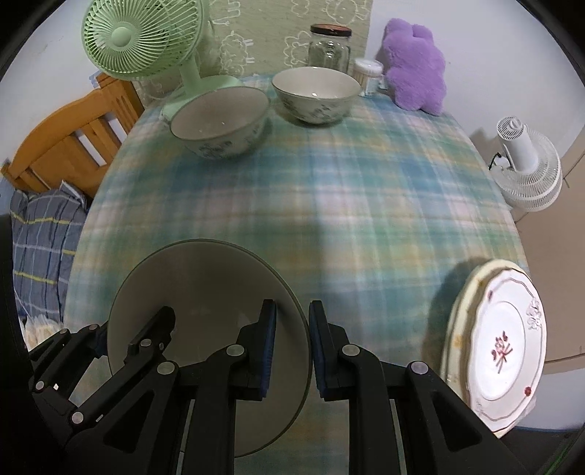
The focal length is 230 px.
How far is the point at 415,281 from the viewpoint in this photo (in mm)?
207

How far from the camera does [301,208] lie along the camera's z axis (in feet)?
0.793

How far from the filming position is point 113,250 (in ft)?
0.738

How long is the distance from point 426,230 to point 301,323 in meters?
0.210

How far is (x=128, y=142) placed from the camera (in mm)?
312

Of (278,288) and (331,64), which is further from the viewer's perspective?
(331,64)

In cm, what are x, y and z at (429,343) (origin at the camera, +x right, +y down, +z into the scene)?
(13.9, 9.3, 18.1)

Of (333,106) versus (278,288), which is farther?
(333,106)

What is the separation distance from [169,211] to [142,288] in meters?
0.156

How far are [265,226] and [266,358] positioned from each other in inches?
6.73

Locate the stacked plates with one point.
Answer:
(501,344)

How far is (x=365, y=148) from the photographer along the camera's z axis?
28.3 centimetres

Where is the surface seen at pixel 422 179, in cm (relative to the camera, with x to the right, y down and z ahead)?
(18.3, -9.8, 26.3)

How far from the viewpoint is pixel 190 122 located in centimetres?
23.9

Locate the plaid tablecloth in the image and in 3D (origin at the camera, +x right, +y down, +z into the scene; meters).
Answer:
(329, 205), at (0.043, -0.050, 0.244)

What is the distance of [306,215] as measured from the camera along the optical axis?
0.239 meters

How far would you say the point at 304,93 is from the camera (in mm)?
290

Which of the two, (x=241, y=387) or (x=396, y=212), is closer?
(x=241, y=387)

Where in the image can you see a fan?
(146, 40)

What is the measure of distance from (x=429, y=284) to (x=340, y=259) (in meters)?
0.103
